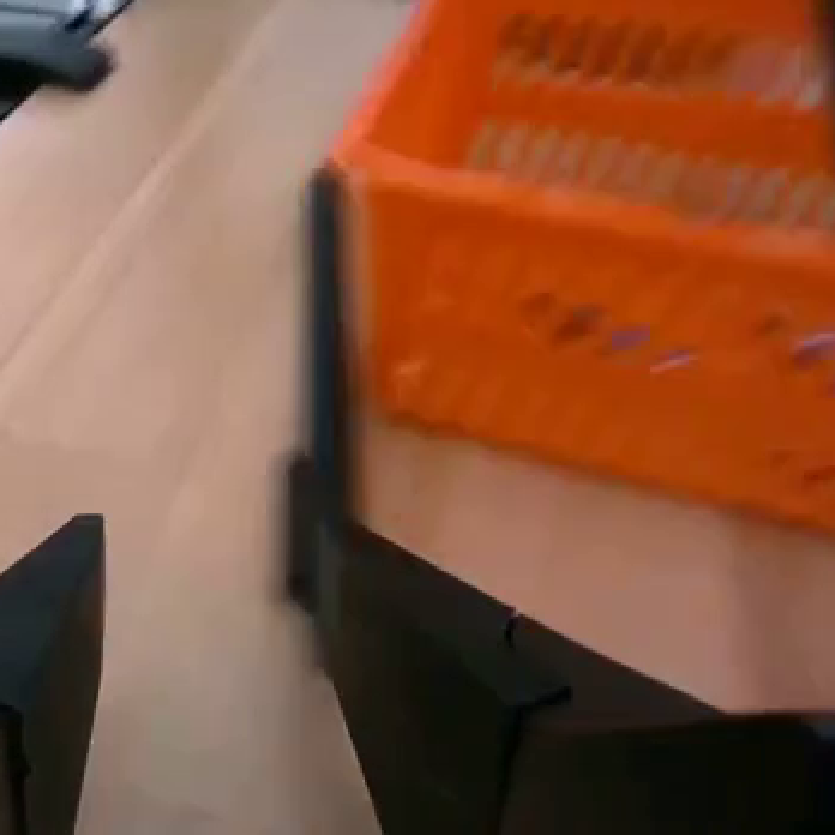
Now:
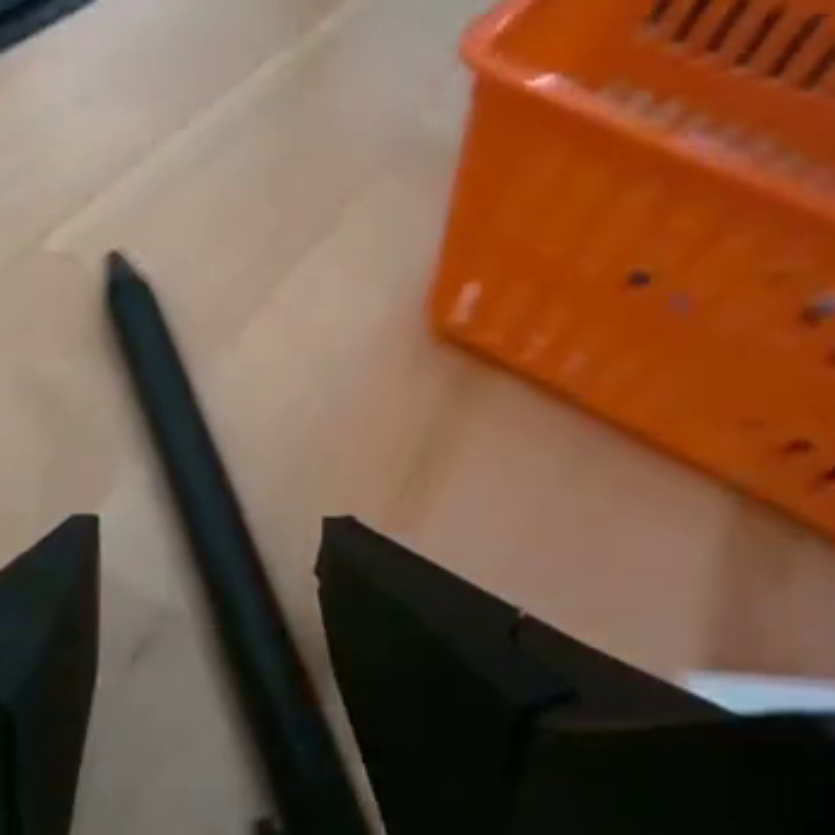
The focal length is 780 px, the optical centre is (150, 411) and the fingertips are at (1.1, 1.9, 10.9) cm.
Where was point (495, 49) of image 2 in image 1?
[372, 143]
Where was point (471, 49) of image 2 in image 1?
[350, 149]
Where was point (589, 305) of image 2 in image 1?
[523, 362]
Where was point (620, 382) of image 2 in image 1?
[577, 429]
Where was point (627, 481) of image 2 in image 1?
[618, 524]
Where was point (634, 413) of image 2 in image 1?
[603, 455]
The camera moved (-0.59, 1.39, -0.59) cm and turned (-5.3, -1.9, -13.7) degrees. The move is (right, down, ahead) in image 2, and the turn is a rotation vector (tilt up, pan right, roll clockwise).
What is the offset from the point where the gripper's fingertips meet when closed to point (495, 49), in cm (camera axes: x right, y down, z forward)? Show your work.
Match in image 1: (372, 143)
Lens distortion: small
Without the rotation = (372, 143) rotated by (5.3, 1.9, 13.7) degrees = (477, 124)
Shift in y = 124 - 49 = 75 px
Pixels from centre = 124 - 411 = -287 px
Depth = (focal length * move down - pixels from centre * move ahead) / shift = (780 * 1.39 - (-287) * (-0.59)) / 75 = (1084.2 - 169.33) / 75 = 914.87 / 75 = 12.2 cm
Right of the camera = (x - centre x) * depth / focal length = (495 - 150) * 12.2 / 780 = 5.4 cm
Down from the camera = (y - centre y) * depth / focal length = (49 - 411) * 12.2 / 780 = -5.7 cm
Offset = (right, down, depth) - fingertips = (5.4, -5.7, 12.2) - (1.1, 1.9, 10.9) = (4.3, -7.6, 1.3) cm
Would the fingertips close on that exact spot? no
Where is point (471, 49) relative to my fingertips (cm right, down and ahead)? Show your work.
Match in image 1: (350, 149)
Lens distortion: small
Without the rotation = (350, 149) rotated by (5.3, 1.9, 13.7) degrees = (453, 125)
Shift in y = 125 - 49 = 76 px
Pixels from centre = 125 - 411 = -286 px
Depth = (focal length * move down - pixels from centre * move ahead) / shift = (780 * 1.39 - (-286) * (-0.59)) / 76 = (1084.2 - 168.74) / 76 = 915.46 / 76 = 12.0 cm
Right of the camera = (x - centre x) * depth / focal length = (471 - 150) * 12.0 / 780 = 4.9 cm
Down from the camera = (y - centre y) * depth / focal length = (49 - 411) * 12.0 / 780 = -5.6 cm
Offset = (right, down, depth) - fingertips = (4.9, -5.6, 12.0) - (1.1, 1.9, 10.9) = (3.8, -7.5, 1.1) cm
Would the fingertips close on that exact spot? no
